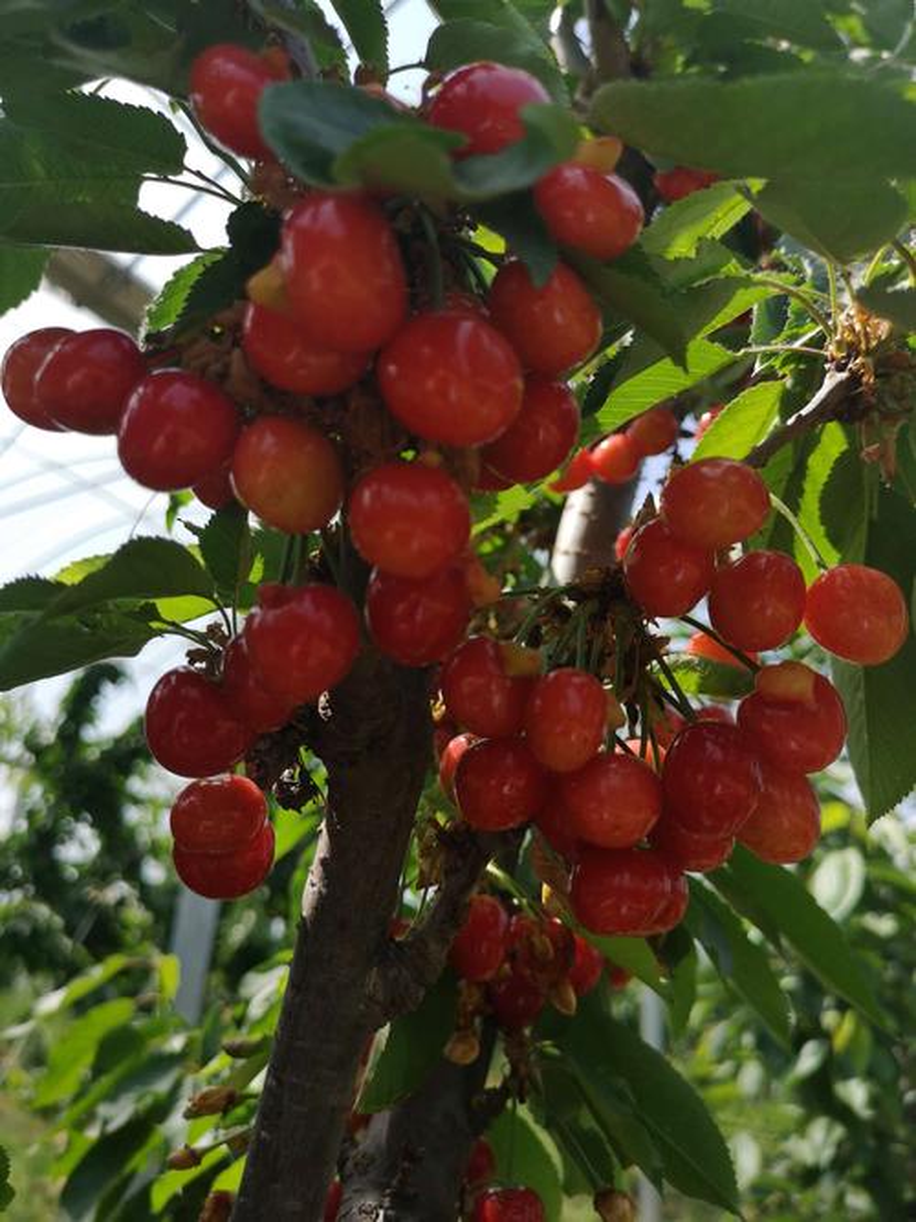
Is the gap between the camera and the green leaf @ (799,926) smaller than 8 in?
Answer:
no
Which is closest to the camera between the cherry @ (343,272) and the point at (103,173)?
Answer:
cherry @ (343,272)
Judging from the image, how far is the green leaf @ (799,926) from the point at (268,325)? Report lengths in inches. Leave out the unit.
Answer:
8.6
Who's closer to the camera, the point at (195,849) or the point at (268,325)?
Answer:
point at (268,325)
